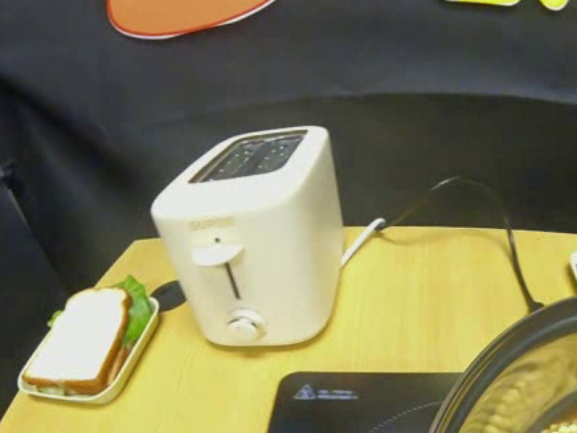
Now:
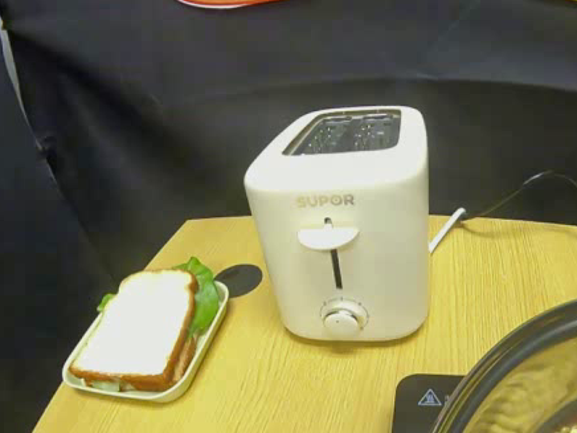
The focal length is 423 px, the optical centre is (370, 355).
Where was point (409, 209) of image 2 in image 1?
[295, 226]
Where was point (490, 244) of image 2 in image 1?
[403, 251]
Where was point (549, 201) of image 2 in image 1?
[460, 206]
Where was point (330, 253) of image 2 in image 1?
[223, 268]
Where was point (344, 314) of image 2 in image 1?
[244, 322]
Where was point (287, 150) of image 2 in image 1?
[196, 177]
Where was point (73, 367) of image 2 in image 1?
[26, 375]
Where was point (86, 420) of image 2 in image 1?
[37, 422]
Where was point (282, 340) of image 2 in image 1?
[202, 347]
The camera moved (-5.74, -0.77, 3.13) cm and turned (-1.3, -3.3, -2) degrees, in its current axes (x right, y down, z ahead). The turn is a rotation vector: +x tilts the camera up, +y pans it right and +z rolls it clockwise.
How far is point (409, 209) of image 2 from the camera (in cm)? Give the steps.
In image 1: (295, 226)
Lens distortion: too large to triangulate
Depth ≈ 23.5 cm
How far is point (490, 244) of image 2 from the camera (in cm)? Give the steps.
In image 1: (403, 251)
Lens distortion: too large to triangulate
Depth ≈ 42.3 cm
